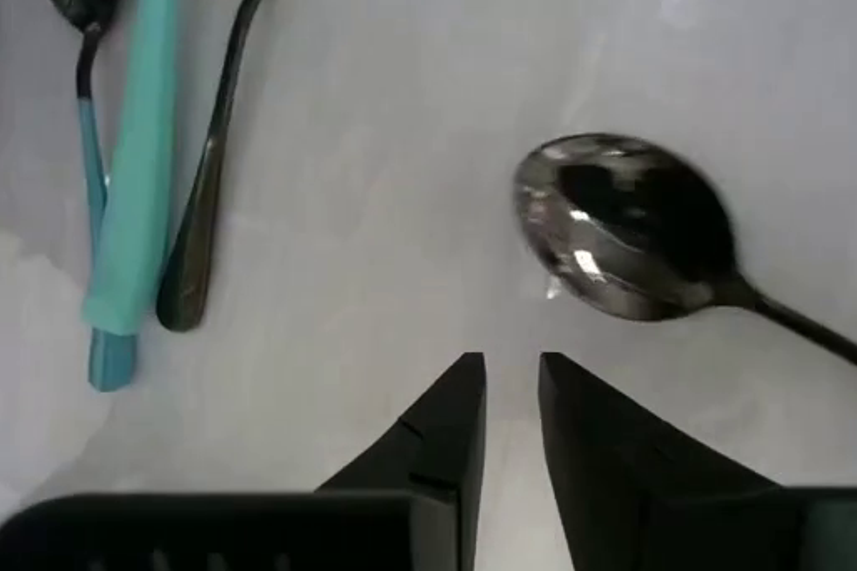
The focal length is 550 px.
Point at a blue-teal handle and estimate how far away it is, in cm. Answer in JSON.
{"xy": [134, 231], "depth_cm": 16.4}
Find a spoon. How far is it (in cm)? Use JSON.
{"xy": [625, 222], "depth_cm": 11.3}
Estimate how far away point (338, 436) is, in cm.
16.1
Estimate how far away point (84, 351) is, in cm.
19.0
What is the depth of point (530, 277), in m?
0.142
